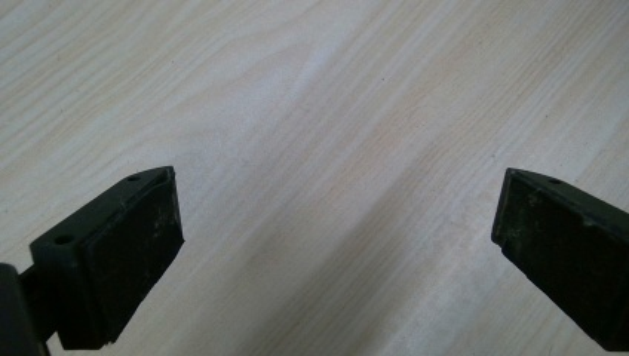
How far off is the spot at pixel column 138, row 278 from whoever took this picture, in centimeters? Depth: 7.5 centimeters.
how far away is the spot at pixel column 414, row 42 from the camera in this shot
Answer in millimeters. The depth is 161 millimeters.
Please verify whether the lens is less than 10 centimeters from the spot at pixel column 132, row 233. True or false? true
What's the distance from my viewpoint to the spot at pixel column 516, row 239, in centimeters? 8.5 centimeters from the camera.
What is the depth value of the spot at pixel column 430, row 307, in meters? Roughly 0.133 meters from the viewpoint.
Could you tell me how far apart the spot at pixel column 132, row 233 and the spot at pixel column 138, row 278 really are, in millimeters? Approximately 11 millimeters.
